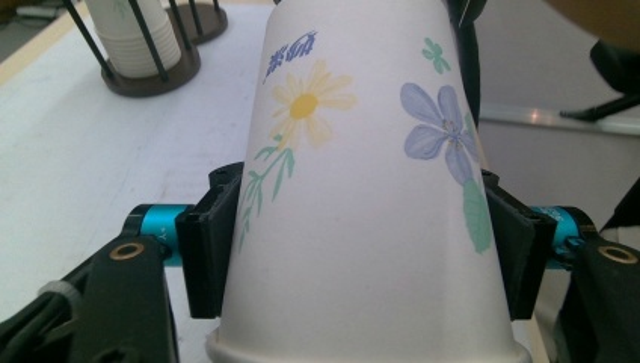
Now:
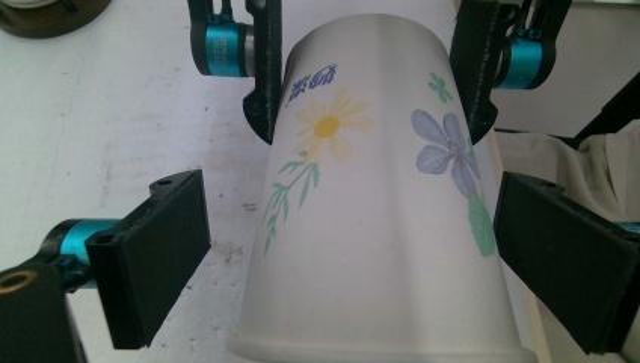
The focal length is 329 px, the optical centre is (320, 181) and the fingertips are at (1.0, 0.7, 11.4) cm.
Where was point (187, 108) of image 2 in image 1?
[234, 153]
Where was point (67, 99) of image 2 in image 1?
[144, 137]
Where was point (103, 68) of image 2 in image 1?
[177, 120]
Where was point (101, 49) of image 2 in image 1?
[179, 107]
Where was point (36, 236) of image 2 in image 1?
[95, 234]
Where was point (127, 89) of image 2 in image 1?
[192, 135]
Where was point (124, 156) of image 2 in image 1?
[179, 181]
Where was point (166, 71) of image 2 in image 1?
[225, 125]
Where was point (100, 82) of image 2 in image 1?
[172, 128]
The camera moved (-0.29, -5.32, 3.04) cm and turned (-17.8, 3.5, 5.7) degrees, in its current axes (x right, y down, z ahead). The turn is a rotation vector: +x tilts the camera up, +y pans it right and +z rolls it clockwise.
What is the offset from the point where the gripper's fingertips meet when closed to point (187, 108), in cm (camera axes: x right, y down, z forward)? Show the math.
In image 1: (234, 153)
Lens distortion: small
Without the rotation = (234, 153) rotated by (17.8, -3.5, -5.7) degrees = (197, 53)
Parallax in y = 53 - 108 = -55 px
Pixels from centre = 53 - 181 = -128 px
Depth = (focal length * move down - pixels from centre * move ahead) / parallax = (329 * (-5.32) - (-128) * 3.04) / (-55) = (-1750.28 - (-389.12)) / (-55) = -1361.16 / (-55) = 24.7 cm
Right of the camera = (x - centre x) * depth / focal length = (187 - 320) * 24.7 / 329 = -10.0 cm
Down from the camera = (y - centre y) * depth / focal length = (108 - 181) * 24.7 / 329 = -5.5 cm
Offset = (right, down, depth) - fingertips = (-10.0, -5.5, 24.7) - (1.0, 0.7, 11.4) = (-11.0, -6.2, 13.3) cm
Between the fingers? no
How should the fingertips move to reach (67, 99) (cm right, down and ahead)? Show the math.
In image 1: (144, 137)
Lens distortion: small
Without the rotation = (144, 137) rotated by (17.8, -3.5, -5.7) degrees = (90, 43)
Parallax in y = 43 - 99 = -56 px
Pixels from centre = 43 - 181 = -138 px
Depth = (focal length * move down - pixels from centre * move ahead) / parallax = (329 * (-5.32) - (-138) * 3.04) / (-56) = (-1750.28 - (-419.52)) / (-56) = -1330.76 / (-56) = 23.8 cm
Right of the camera: about -18.6 cm
Down from the camera: about -6.0 cm
Offset = (right, down, depth) - fingertips = (-18.6, -6.0, 23.8) - (1.0, 0.7, 11.4) = (-19.6, -6.7, 12.4) cm
Between the fingers? no
